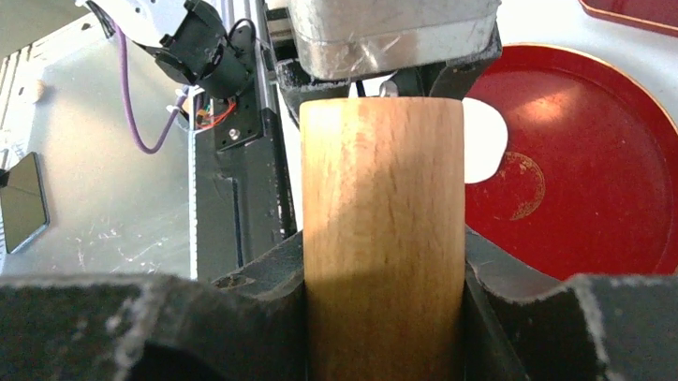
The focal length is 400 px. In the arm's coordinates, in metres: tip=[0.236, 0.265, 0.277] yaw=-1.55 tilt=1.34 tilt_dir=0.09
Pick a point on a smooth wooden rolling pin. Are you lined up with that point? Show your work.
Smooth wooden rolling pin: at (384, 235)
Going straight down, the gripper lands at: (469, 290)
Gap right in the image ≈ 0.019 m, after correcting for the viewing angle (in raw pixels, the point is left of the landing spot)
Gap up in the image ≈ -0.029 m, after correcting for the viewing angle (in raw pixels, the point is above the landing spot)
Image right, in the arm's axes = (cos(yaw), sin(yaw)) = (cos(-1.55), sin(-1.55)) = (0.021, -1.000)
Image up, in the arm's axes = (-sin(yaw), cos(yaw)) = (1.000, 0.021)
Move = gap right * image right + gap up * image up = 0.019 * (0.021, -1.000) + (-0.029) * (1.000, 0.021) = (-0.029, -0.020) m
Target = tip + move = (0.236, 0.265) + (-0.029, -0.020) = (0.207, 0.245) m
Distance to move = sqrt((-0.029)^2 + (-0.020)^2) = 0.035 m
Lined up (within 0.02 m)? 0.035 >= 0.02, so no
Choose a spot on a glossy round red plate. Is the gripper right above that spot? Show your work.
Glossy round red plate: at (585, 203)
Going straight down, the gripper lands at: (469, 290)
Gap right in the image ≈ 0.113 m
Gap up in the image ≈ 0.072 m
Image right, in the arm's axes = (cos(yaw), sin(yaw)) = (cos(-1.55), sin(-1.55)) = (0.021, -1.000)
Image up, in the arm's axes = (-sin(yaw), cos(yaw)) = (1.000, 0.021)
Move = gap right * image right + gap up * image up = 0.113 * (0.021, -1.000) + 0.072 * (1.000, 0.021) = (0.074, -0.111) m
Target = tip + move = (0.236, 0.265) + (0.074, -0.111) = (0.310, 0.154) m
Distance to move = sqrt(0.074^2 + (-0.111)^2) = 0.133 m
Lined up (within 0.02 m)? 0.133 >= 0.02, so no
